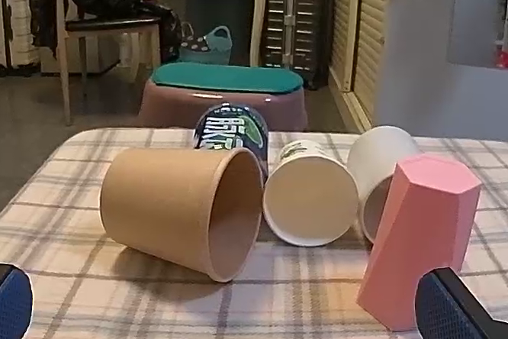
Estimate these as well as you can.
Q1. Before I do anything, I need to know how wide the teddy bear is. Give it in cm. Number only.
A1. teddy bear not visible

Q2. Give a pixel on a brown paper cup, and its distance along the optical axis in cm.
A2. (184, 210), 27.5 cm

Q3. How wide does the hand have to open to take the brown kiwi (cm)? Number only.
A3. not in this picture

